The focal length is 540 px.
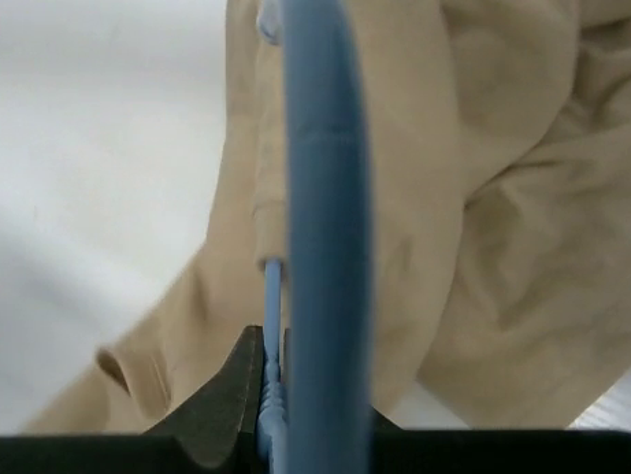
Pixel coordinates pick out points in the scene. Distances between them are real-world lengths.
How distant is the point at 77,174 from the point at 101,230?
4.7 centimetres

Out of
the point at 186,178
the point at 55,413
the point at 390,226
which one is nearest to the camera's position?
the point at 390,226

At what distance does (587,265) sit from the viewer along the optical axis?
234mm

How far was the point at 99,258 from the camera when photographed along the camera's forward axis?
12.43 inches

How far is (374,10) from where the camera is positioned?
21.4cm

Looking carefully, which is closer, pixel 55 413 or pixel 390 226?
pixel 390 226

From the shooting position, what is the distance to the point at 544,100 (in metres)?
0.237

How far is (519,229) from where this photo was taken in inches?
9.49

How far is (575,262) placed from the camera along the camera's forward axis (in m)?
0.236

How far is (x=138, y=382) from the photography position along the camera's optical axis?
0.840ft

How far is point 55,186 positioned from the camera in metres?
0.342

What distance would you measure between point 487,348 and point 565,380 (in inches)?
1.28

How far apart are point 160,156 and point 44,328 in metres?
0.125

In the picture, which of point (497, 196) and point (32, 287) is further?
point (32, 287)

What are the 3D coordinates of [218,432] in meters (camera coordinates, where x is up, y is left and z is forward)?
(-0.029, 0.014, 0.077)

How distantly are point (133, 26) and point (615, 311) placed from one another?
33.2 cm

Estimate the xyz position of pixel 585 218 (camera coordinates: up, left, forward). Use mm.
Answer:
(8, -116, 239)
